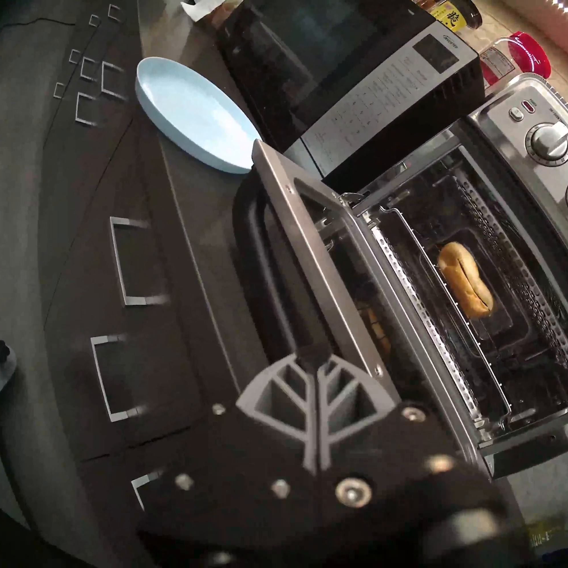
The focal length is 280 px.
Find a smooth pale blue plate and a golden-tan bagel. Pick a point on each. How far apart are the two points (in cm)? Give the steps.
Smooth pale blue plate: pixel (191, 111), depth ≈ 31.5 cm
Golden-tan bagel: pixel (456, 263), depth ≈ 33.7 cm
Gap across the image ≈ 37.5 cm
Depth gap = 33.7 − 31.5 = 2.2 cm
Straight-line distance = √(gap across the image² + depth gap²) = √(37.5² + 2.2²) = 37.6 cm
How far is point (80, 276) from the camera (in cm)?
39.8
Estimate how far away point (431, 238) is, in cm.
33.9
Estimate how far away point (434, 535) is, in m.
0.039
